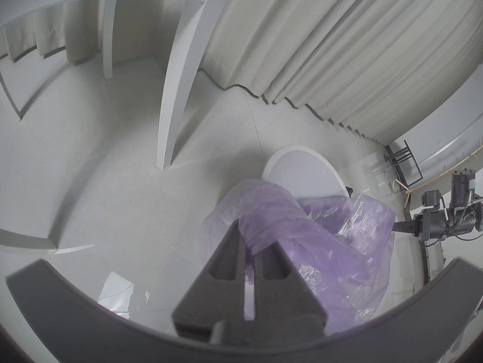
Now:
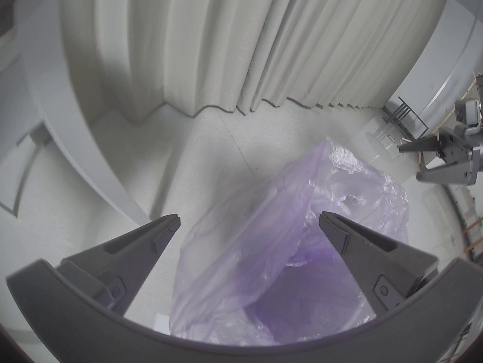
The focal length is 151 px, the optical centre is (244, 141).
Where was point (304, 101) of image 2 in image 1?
[319, 112]
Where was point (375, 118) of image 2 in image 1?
[376, 153]
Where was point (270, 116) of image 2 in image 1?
[287, 113]
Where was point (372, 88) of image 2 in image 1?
[382, 123]
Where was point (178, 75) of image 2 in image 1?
[226, 47]
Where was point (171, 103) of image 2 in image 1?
[207, 70]
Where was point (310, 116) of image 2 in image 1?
[320, 127]
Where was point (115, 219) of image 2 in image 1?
[128, 146]
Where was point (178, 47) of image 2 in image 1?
[235, 24]
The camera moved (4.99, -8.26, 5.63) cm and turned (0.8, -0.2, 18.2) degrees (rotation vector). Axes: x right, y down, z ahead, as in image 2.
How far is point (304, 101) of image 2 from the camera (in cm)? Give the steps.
Match in image 1: (319, 112)
Lens distortion: too large to triangulate
Estimated depth ≈ 90.6 cm
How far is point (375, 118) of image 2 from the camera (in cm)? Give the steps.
Match in image 1: (376, 153)
Lens distortion: too large to triangulate
Estimated depth ≈ 160.7 cm
